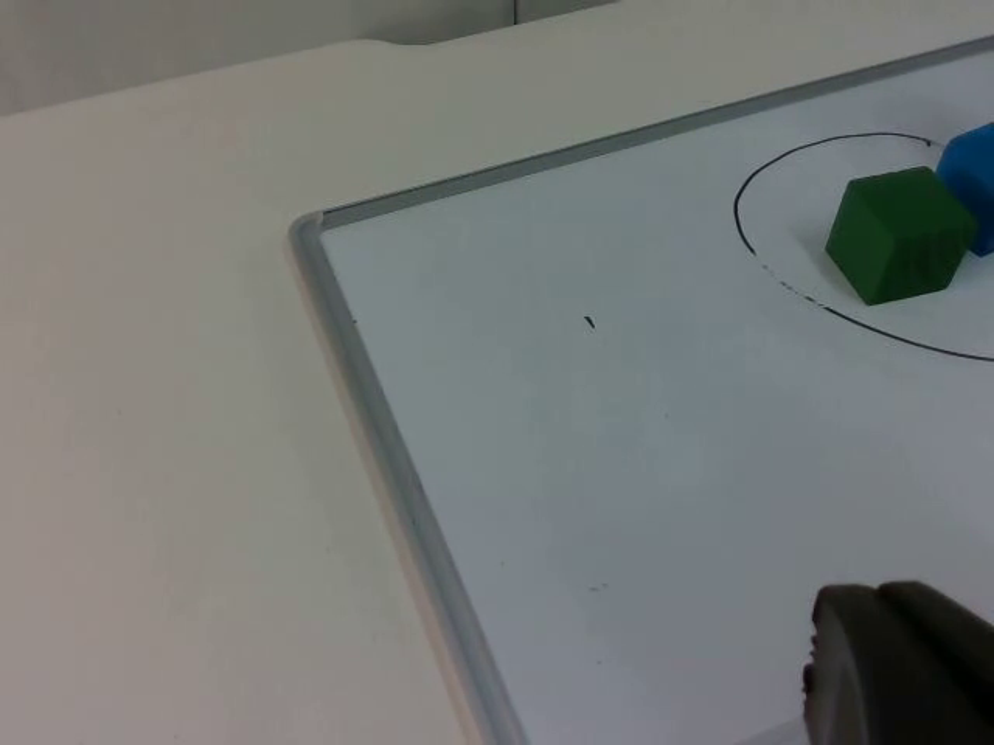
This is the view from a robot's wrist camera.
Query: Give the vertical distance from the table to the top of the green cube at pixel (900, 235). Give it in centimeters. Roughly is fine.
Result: roughly 6 centimeters
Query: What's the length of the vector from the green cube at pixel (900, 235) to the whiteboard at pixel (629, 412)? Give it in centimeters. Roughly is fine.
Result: roughly 17 centimeters
